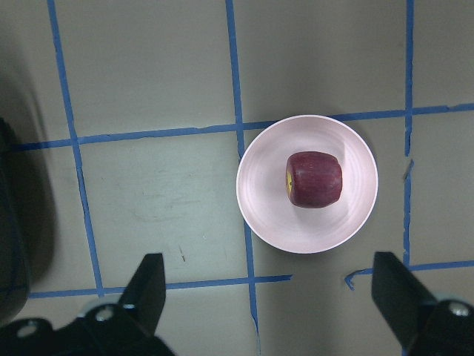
### When the gripper slides sideways to push the apple, which side of the gripper trails, right or left, from the camera's view? Return JSON.
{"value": "left"}

### Which side of centre would the apple appear on in a copy of this photo wrongly mirrored left-to-right twice, right or left? Return JSON.
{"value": "right"}

